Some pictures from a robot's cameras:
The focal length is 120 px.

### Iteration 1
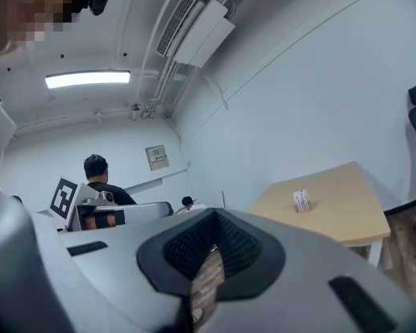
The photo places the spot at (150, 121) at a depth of 2.8m.
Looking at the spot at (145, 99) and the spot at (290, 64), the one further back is the spot at (145, 99).
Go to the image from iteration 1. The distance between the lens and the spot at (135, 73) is 1.7m.

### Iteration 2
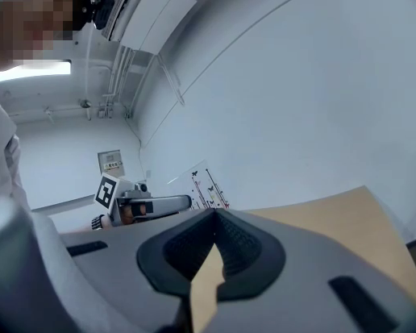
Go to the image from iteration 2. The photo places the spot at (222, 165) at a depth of 1.1m.
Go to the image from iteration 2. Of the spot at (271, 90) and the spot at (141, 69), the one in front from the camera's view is the spot at (271, 90).
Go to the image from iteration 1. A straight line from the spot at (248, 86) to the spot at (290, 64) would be 0.6m long.
